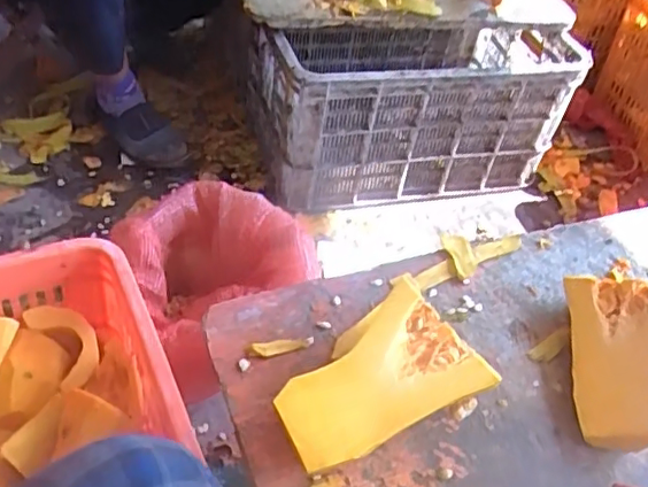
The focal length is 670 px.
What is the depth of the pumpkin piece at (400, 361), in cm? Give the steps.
Edge pixels: (301, 462), (452, 327)
Physical span ≈ 15.9 cm
Apparent span = √((452 − 301)² + (462 − 327)²) = 203 px
Distance = focal length × physical span ÷ apparent span = 670 × 15.9 ÷ 203 = 52.5 cm
